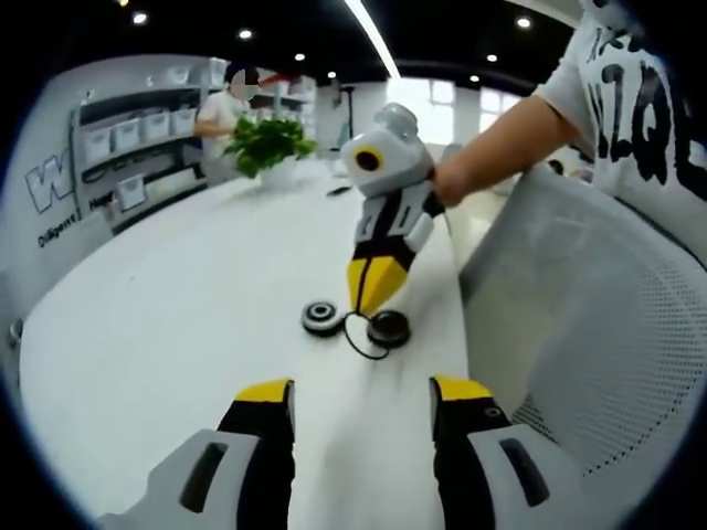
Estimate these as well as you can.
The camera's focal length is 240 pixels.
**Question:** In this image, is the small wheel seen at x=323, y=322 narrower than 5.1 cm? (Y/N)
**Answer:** Y

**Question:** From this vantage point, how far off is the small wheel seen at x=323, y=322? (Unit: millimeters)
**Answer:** 223

